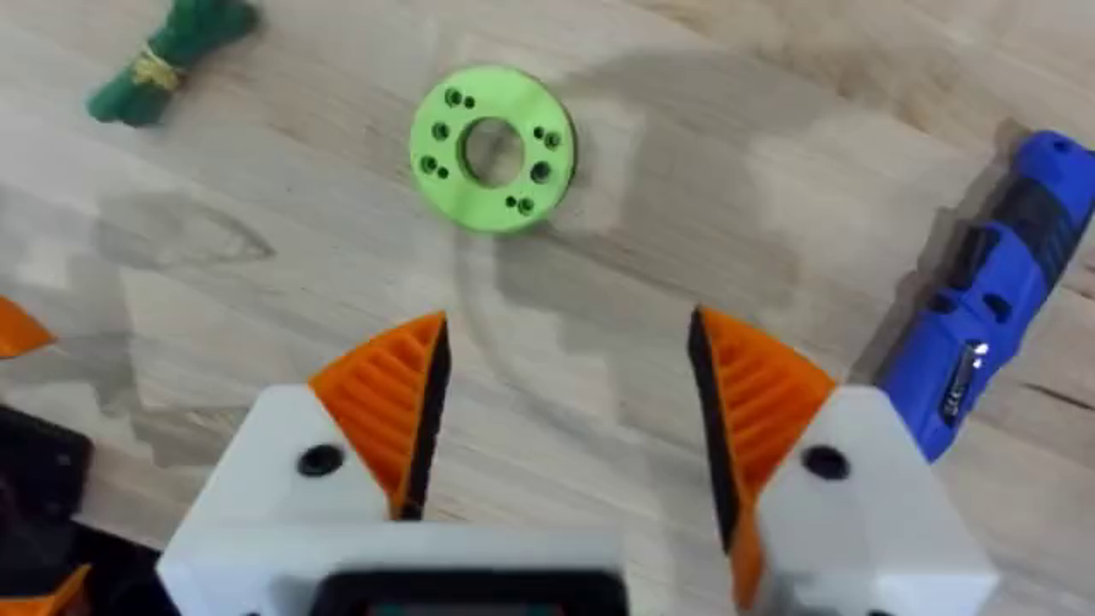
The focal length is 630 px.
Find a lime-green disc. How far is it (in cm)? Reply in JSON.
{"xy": [485, 93], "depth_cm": 33.0}
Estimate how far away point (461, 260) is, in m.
0.374
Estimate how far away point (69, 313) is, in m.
0.393
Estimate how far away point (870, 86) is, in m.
0.340
